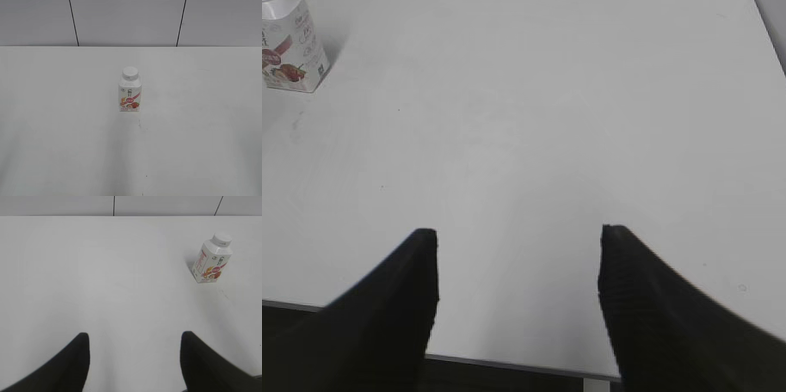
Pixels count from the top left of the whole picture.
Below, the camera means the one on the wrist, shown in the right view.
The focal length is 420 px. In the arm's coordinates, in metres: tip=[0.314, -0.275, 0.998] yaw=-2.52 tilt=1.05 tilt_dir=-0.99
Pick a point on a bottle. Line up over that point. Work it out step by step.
Bottle: pixel (288, 52)
Spot straight below the gripper: (498, 387)
Offset right in the image: about -0.198 m
Offset up in the image: about 0.268 m
Image right, in the arm's axes = (cos(yaw), sin(yaw)) = (cos(-2.52), sin(-2.52)) = (-0.813, -0.582)
Image up, in the arm's axes = (-sin(yaw), cos(yaw)) = (0.582, -0.813)
Move = offset right * image right + offset up * image up = -0.198 * (-0.813, -0.582) + 0.268 * (0.582, -0.813) = (0.317, -0.103) m
Target = tip + move = (0.314, -0.275) + (0.317, -0.103) = (0.631, -0.378) m
Distance to move = sqrt(0.317^2 + (-0.103)^2) = 0.333 m
Lined up already (within 0.02 m)? 0.333 >= 0.02, so no
